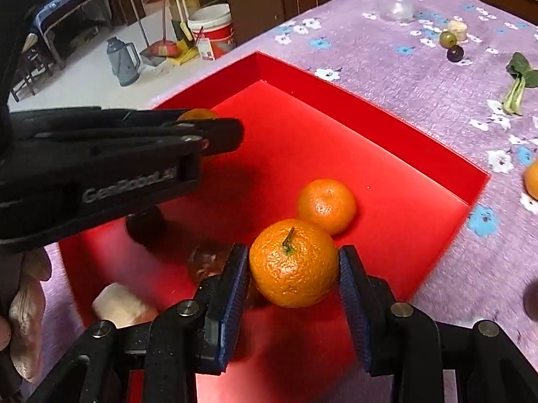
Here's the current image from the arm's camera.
lens-to-tangerine at pixel column 294, row 257 distance (inches): 4
